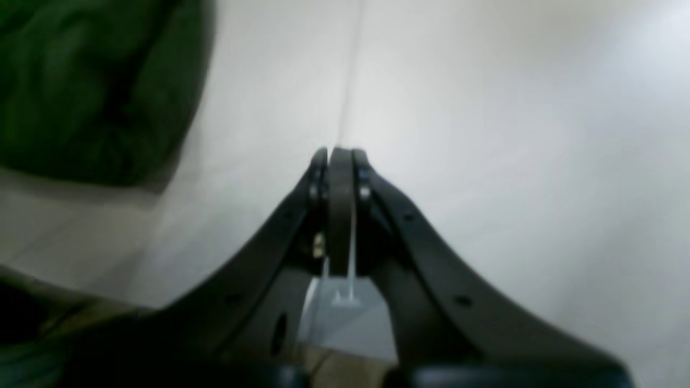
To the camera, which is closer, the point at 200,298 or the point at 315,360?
the point at 200,298

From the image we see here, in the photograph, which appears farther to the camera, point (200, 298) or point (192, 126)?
point (192, 126)

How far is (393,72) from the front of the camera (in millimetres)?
214

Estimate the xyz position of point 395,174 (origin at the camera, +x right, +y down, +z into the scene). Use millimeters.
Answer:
(35, -14, 208)

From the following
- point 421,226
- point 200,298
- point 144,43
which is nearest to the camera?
point 200,298

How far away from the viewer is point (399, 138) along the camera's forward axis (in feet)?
0.69

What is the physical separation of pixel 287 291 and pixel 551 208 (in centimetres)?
20.5

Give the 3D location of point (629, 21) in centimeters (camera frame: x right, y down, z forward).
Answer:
(20.9, -12.7, 21.2)

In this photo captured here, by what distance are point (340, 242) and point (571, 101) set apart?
0.22 m

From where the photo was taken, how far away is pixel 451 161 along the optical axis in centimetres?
20.8

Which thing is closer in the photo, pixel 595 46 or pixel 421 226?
pixel 421 226

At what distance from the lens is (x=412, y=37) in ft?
0.71

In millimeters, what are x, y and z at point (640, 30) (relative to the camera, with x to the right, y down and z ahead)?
(216, -120, 212)

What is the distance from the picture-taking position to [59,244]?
213mm

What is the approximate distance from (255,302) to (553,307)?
0.22m

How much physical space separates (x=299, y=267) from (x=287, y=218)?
1.4 cm

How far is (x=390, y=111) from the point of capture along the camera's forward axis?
21.2 centimetres

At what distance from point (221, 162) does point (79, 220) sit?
0.11 meters

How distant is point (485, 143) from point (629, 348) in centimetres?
16.8

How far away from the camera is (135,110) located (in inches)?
7.66

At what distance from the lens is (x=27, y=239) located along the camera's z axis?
214mm

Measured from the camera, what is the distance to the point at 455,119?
0.690 ft

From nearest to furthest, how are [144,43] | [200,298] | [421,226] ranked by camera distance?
[200,298], [421,226], [144,43]
